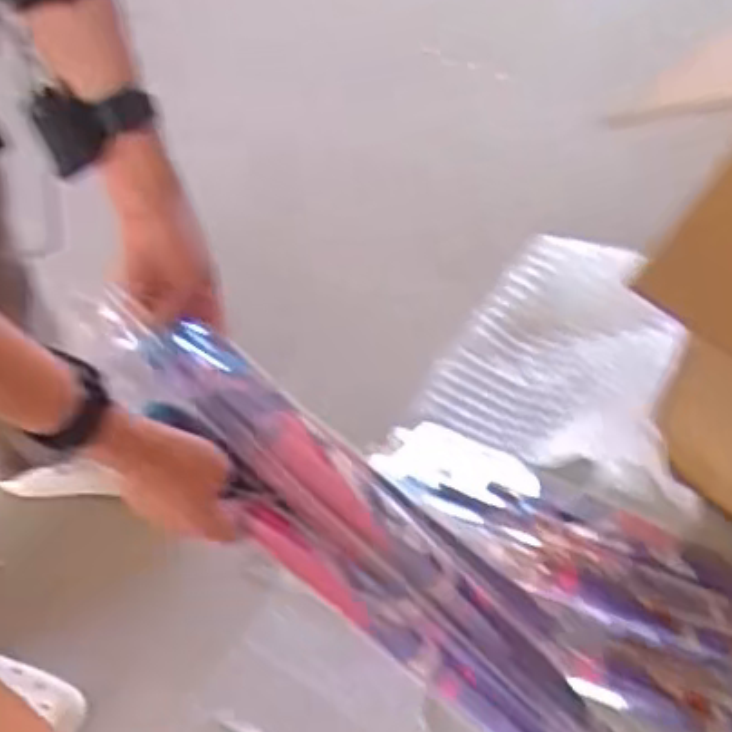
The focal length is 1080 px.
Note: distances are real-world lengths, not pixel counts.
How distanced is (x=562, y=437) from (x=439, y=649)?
1.559 ft

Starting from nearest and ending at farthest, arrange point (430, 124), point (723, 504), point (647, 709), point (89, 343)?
point (89, 343) → point (647, 709) → point (723, 504) → point (430, 124)

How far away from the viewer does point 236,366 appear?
0.838m

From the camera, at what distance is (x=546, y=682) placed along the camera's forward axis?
0.903m

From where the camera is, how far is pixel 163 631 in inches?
45.53

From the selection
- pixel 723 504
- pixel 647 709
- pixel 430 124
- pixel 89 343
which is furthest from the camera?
pixel 430 124

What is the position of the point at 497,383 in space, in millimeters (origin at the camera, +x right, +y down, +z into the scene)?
(169, 22, 1387)

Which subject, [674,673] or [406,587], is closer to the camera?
[406,587]

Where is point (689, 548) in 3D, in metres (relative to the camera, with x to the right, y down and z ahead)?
(0.370, 0.208, 1.228)

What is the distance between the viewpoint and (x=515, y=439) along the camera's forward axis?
4.280 feet

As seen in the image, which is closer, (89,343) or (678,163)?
(89,343)

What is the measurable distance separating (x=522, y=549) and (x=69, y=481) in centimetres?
52.5

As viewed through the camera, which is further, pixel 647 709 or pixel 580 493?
pixel 580 493

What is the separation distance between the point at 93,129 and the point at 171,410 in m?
0.226

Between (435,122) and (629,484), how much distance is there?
0.567 meters

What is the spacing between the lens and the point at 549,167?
4.992 ft

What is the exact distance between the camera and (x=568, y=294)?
55.57 inches

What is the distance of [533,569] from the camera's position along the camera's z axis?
46.79 inches

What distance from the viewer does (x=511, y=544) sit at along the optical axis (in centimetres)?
120.3

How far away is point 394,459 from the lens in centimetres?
127.1

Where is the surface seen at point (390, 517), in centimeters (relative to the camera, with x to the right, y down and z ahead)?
(2.0, 12.2, 86.5)

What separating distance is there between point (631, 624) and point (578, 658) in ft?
0.233

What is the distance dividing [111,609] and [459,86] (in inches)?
33.13
